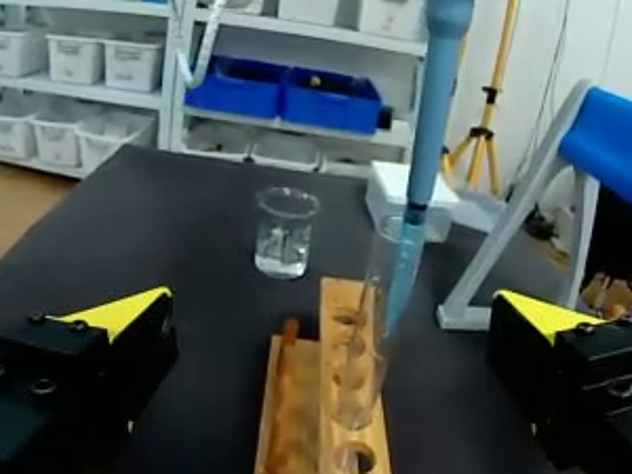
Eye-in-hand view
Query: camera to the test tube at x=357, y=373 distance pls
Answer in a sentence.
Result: The distance from the camera to the test tube at x=357, y=373 is 218 mm.
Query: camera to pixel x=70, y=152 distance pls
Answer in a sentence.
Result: The distance from the camera to pixel x=70, y=152 is 1908 mm.
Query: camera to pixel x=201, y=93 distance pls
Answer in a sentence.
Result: The distance from the camera to pixel x=201, y=93 is 1776 mm.
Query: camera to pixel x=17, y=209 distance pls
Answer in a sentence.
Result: The distance from the camera to pixel x=17, y=209 is 1752 mm.
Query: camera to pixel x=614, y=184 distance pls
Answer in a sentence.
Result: The distance from the camera to pixel x=614, y=184 is 269 mm.
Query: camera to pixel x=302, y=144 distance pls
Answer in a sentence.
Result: The distance from the camera to pixel x=302, y=144 is 2169 mm.
